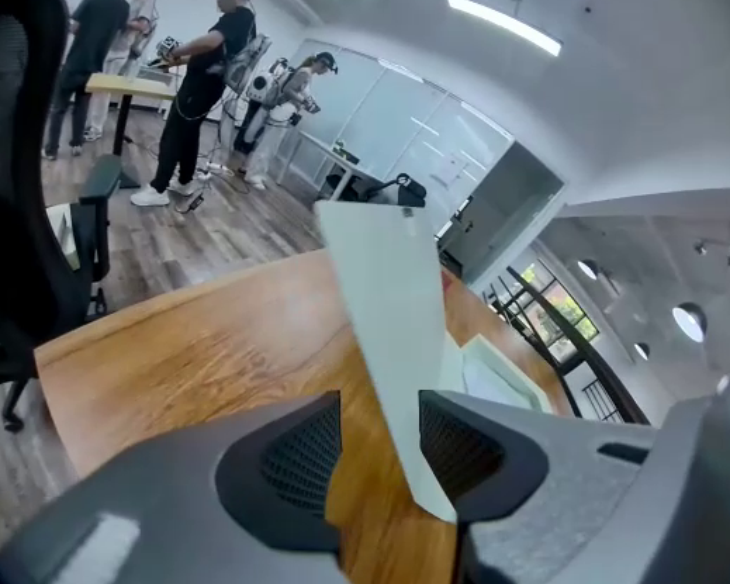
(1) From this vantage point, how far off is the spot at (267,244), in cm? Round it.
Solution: 158 centimetres
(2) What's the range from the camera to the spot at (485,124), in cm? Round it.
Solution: 207 centimetres
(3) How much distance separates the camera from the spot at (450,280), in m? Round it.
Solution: 0.57 metres
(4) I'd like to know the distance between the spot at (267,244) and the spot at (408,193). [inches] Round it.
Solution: 72 inches
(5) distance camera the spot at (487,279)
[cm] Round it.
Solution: 268 centimetres
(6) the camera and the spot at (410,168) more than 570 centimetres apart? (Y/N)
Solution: N
